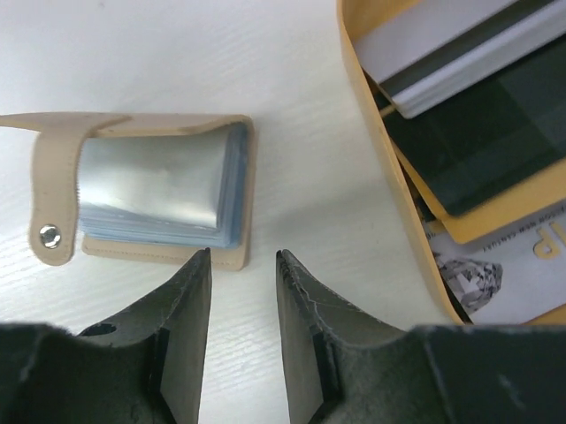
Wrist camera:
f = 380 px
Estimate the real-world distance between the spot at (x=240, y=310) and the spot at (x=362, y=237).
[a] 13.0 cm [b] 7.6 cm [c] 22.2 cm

[b] 7.6 cm

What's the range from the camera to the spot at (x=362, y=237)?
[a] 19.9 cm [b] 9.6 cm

[a] 19.9 cm

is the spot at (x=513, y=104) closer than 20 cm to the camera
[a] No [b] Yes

[b] Yes

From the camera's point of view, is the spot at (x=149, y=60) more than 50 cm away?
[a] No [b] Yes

[a] No

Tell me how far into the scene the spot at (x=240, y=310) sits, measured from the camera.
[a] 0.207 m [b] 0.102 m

[a] 0.207 m

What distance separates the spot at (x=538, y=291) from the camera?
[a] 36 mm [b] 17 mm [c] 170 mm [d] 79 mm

[c] 170 mm

